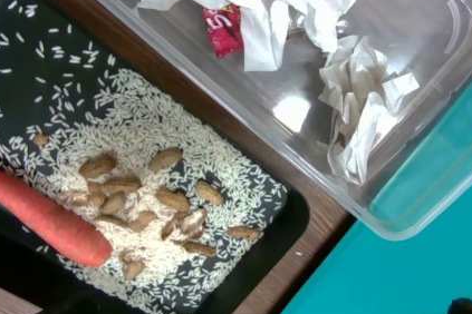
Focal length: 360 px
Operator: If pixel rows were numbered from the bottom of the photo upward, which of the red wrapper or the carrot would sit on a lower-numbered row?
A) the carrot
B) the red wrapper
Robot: A) the carrot
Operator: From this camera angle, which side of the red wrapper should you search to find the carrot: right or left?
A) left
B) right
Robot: A) left
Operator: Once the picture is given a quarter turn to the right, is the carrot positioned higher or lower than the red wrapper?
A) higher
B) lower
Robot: A) higher
